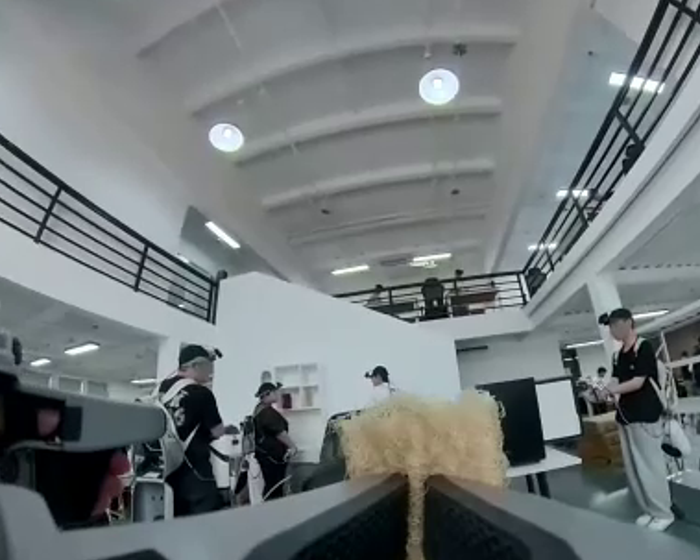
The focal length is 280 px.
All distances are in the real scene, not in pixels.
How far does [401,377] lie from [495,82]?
17.497ft

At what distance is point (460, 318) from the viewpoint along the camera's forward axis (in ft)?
16.17

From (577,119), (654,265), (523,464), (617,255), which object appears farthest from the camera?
(577,119)

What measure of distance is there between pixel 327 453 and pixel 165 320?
4.07 meters

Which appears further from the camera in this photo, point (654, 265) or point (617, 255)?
point (654, 265)

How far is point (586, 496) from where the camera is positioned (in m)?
1.47

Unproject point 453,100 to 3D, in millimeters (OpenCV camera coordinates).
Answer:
(1712, -3403, 4629)

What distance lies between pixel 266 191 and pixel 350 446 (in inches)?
277.87

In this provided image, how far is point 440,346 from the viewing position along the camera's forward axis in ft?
11.45

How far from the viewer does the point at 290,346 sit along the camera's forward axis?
4031 mm

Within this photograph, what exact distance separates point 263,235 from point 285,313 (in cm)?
328.6

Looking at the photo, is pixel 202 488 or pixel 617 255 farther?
pixel 617 255

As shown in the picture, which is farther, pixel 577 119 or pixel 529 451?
pixel 577 119

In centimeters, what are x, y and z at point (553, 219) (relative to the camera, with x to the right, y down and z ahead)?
(306.6, -109.3, 361.5)

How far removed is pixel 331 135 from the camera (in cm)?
543.1

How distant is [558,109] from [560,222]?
1815 mm

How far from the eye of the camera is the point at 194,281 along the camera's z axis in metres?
4.94

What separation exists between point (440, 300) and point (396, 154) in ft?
10.54

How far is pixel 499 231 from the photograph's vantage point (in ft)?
20.30

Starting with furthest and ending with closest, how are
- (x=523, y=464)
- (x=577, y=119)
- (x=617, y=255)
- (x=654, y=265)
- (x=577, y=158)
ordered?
1. (x=577, y=158)
2. (x=577, y=119)
3. (x=654, y=265)
4. (x=617, y=255)
5. (x=523, y=464)

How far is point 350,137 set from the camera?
5469 mm

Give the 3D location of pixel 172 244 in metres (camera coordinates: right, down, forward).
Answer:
(-2.991, -0.662, 4.596)

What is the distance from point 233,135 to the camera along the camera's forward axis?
3.98m
